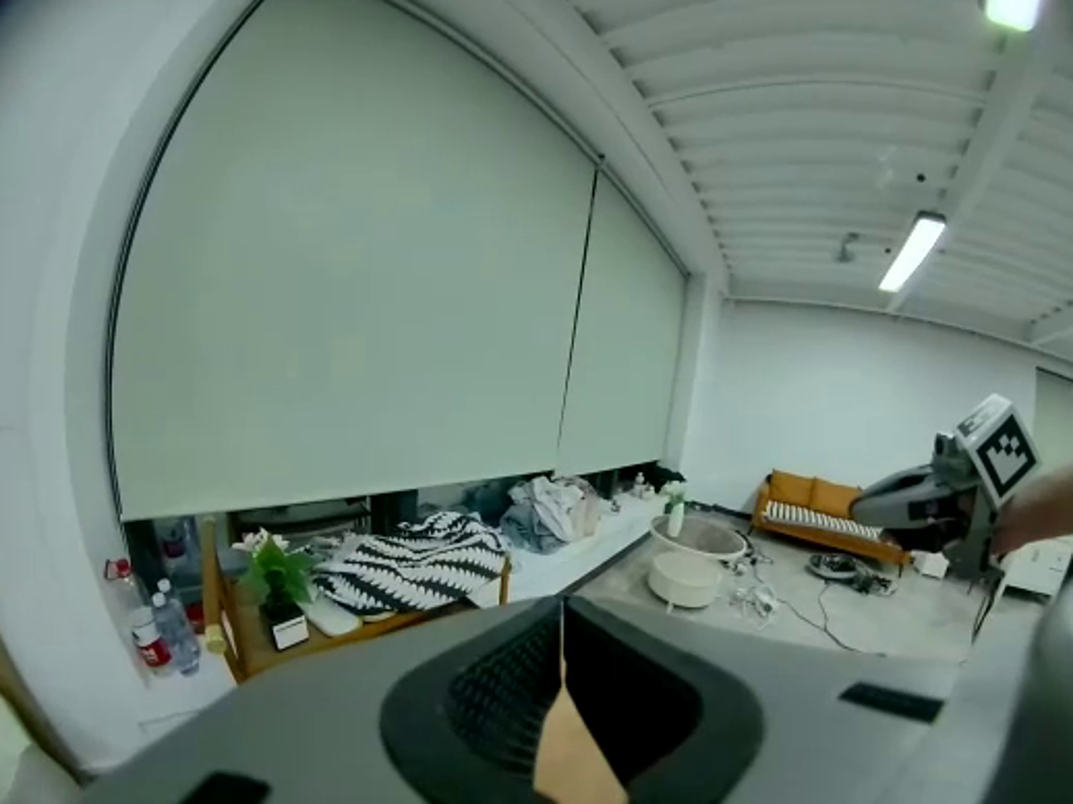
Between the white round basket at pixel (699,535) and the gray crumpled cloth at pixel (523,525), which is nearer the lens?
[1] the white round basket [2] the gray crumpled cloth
2
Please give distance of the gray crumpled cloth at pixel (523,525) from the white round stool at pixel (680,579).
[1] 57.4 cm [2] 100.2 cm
2
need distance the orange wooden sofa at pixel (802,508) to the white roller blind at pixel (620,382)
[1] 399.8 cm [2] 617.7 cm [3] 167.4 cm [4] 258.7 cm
4
